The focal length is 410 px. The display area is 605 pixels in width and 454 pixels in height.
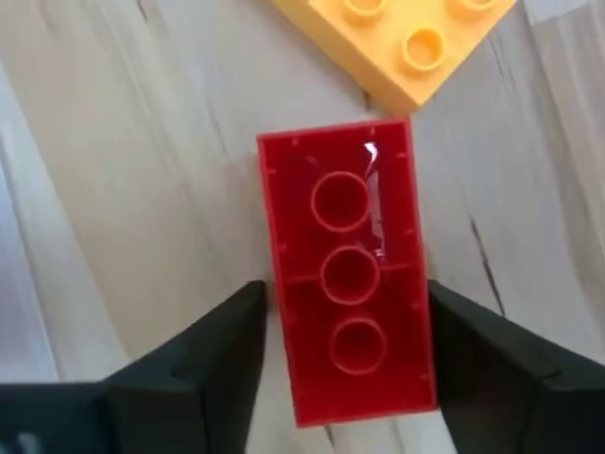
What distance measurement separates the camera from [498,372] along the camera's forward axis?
6.7 cm

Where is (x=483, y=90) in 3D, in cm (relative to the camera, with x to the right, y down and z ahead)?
(4.9, -3.7, 11.1)

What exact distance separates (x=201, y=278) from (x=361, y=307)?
0.157 feet

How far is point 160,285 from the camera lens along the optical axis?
115 mm

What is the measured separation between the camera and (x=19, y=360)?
0.115 m

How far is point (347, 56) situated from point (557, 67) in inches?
2.37

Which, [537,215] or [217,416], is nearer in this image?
[217,416]

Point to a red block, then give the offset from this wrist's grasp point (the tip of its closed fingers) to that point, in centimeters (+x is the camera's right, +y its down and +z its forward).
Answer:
[349,267], offset (0.0, -1.0, -1.9)

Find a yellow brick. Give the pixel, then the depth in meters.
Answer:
[410,37], 0.089 meters

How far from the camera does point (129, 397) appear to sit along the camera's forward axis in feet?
0.126

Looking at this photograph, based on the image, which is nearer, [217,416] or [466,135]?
[217,416]

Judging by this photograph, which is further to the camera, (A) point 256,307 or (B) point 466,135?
(B) point 466,135

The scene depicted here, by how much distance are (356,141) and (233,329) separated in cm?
4.6

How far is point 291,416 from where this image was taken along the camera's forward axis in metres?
0.119

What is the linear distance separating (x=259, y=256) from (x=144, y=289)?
0.110 ft

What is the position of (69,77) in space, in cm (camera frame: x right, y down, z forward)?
(-6.2, -4.0, 10.9)

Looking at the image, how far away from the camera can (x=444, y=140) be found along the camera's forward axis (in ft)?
0.369

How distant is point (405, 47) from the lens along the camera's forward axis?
8.9 centimetres

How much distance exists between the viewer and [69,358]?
11.6 cm
